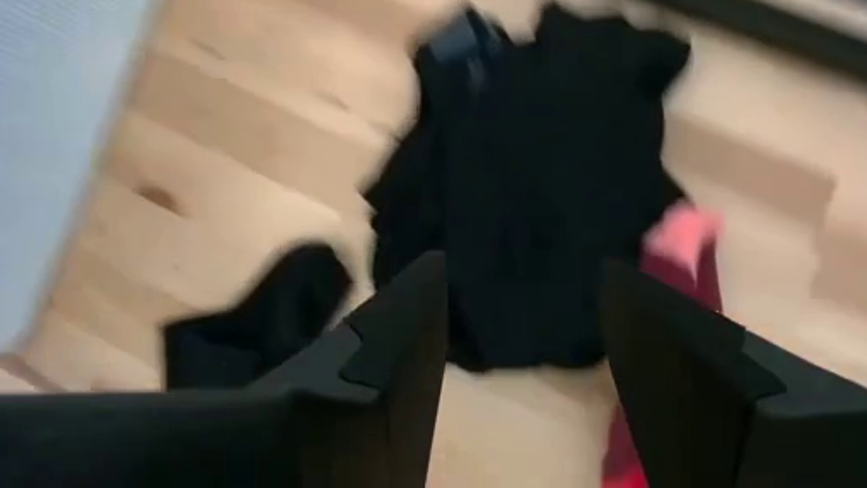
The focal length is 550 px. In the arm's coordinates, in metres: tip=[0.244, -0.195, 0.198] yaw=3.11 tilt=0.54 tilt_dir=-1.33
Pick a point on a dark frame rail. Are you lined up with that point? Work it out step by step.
Dark frame rail: pixel (739, 9)
Spot straight below the gripper: (550, 275)
Error right in the picture ≈ 0.102 m
Error up in the picture ≈ 0.140 m
Picture right, in the arm's axes = (cos(yaw), sin(yaw)) = (cos(3.11), sin(3.11)) = (-1.000, 0.032)
Picture up, in the arm's axes = (-sin(yaw), cos(yaw)) = (-0.032, -1.000)
Move = error right × picture right + error up × picture up = 0.102 × (-1.000, 0.032) + 0.140 × (-0.032, -1.000) = (-0.106, -0.137) m
New position = tip + move = (0.244, -0.195) + (-0.106, -0.137) = (0.138, -0.332) m
Length of the move = √((-0.106)² + (-0.137)²) = 0.173 m
Lined up (within 0.02 m)? 0.173 ≥ 0.02, so no
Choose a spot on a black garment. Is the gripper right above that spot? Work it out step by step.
Black garment: pixel (550, 198)
Spot straight below the gripper: (550, 275)
Error right in the picture ≈ 0.000 m
Error up in the picture ≈ 0.036 m
Picture right, in the arm's axes = (cos(yaw), sin(yaw)) = (cos(3.11), sin(3.11)) = (-1.000, 0.032)
Picture up, in the arm's axes = (-sin(yaw), cos(yaw)) = (-0.032, -1.000)
Move = error right × picture right + error up × picture up = 0.000 × (-1.000, 0.032) + 0.036 × (-0.032, -1.000) = (-0.001, -0.036) m
New position = tip + move = (0.244, -0.195) + (-0.001, -0.036) = (0.243, -0.231) m
Length of the move = √((-0.001)² + (-0.036)²) = 0.036 m
Lined up (within 0.02 m)? 0.036 ≥ 0.02, so no
